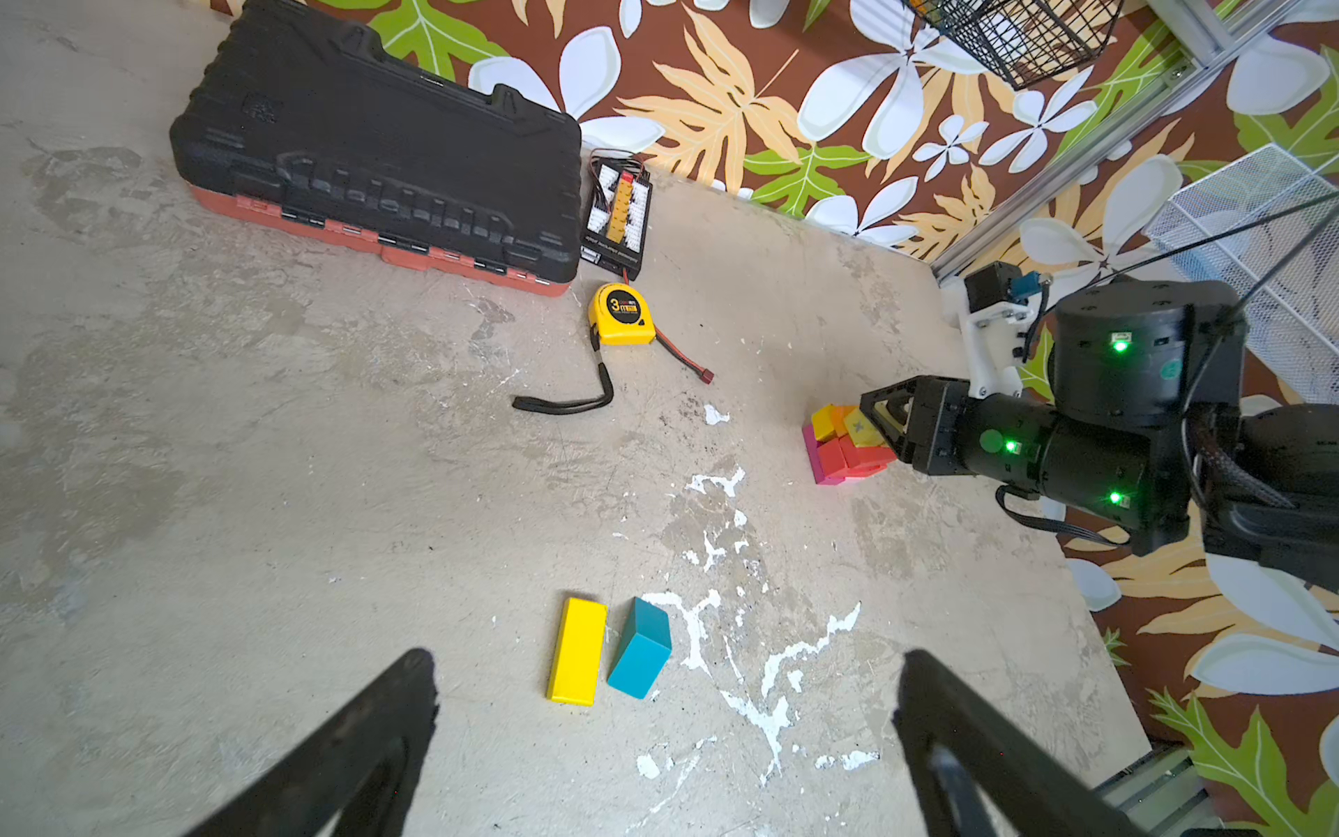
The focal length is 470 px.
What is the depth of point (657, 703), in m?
0.331
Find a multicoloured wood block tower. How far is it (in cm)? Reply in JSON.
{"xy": [844, 448], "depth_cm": 46.2}
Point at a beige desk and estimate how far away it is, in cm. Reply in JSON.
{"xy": [290, 508], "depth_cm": 28.5}
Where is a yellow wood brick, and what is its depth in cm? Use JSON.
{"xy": [576, 653], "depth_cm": 30.7}
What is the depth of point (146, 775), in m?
0.218
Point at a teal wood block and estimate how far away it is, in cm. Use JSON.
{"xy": [642, 649], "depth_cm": 31.8}
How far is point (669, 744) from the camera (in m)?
0.324
